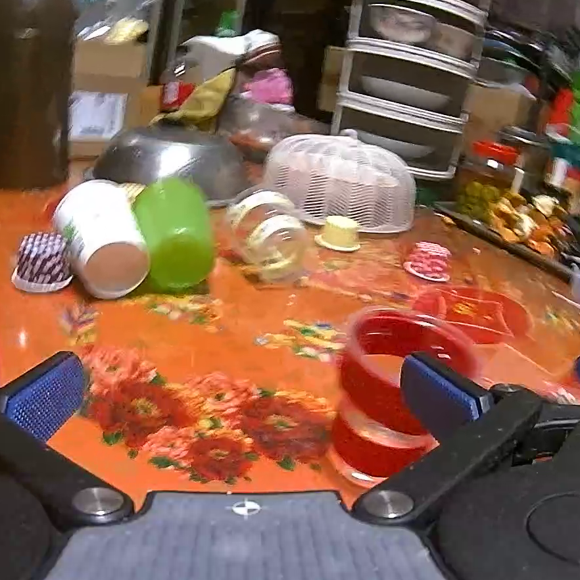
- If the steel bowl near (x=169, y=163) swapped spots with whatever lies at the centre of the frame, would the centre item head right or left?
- left
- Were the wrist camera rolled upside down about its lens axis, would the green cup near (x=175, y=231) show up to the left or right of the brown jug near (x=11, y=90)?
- left
